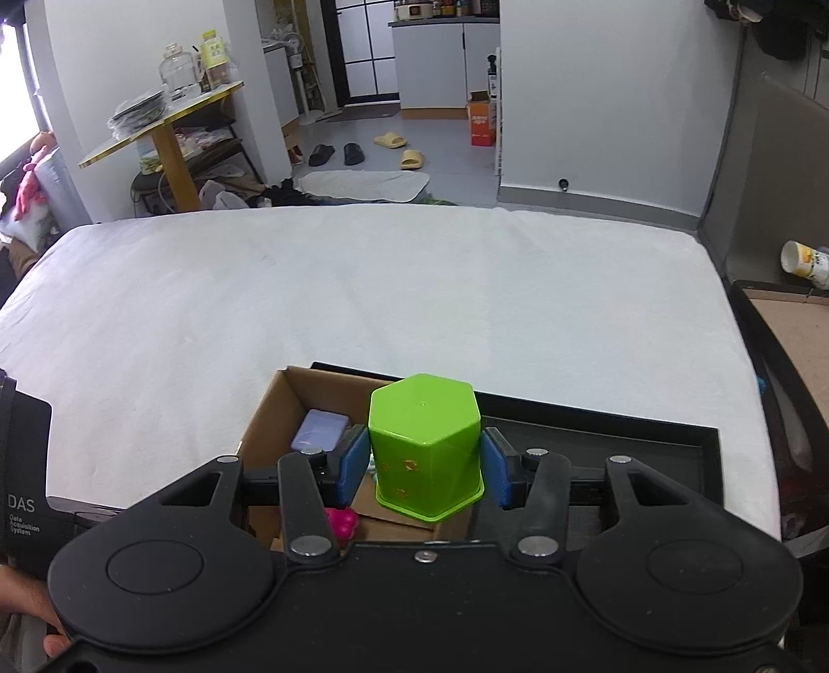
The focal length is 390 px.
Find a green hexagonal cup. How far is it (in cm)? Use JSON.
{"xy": [425, 440], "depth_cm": 12.3}
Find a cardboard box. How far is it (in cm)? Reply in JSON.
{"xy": [270, 420], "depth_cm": 28.1}
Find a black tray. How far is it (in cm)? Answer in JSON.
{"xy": [622, 440], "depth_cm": 32.1}
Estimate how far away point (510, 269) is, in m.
0.507
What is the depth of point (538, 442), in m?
0.332
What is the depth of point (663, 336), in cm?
40.1
